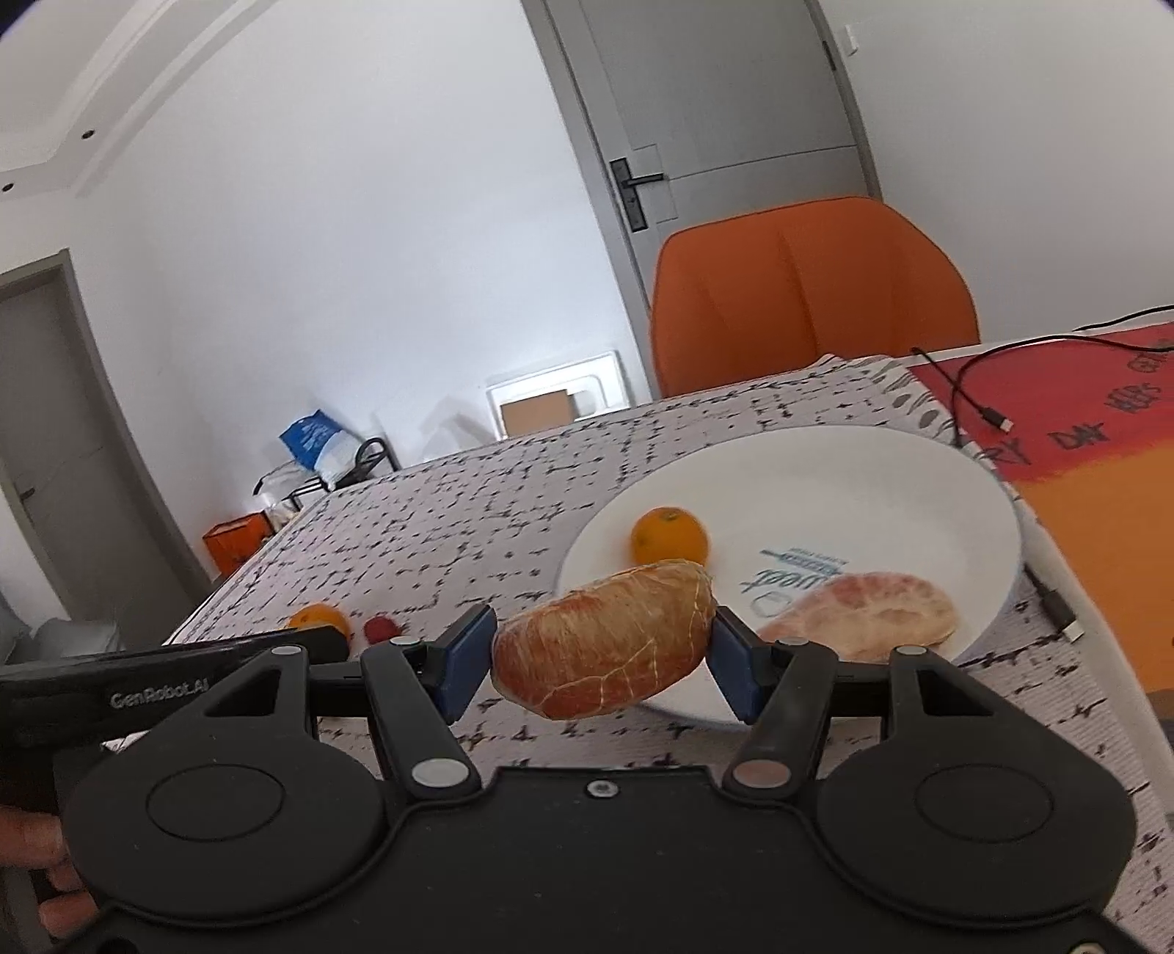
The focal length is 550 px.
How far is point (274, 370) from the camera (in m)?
1.910
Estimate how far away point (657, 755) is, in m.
0.189
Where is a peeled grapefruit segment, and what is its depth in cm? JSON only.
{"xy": [606, 652], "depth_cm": 11.3}
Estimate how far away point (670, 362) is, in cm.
68.3
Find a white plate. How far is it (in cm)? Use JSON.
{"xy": [918, 478], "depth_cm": 24.5}
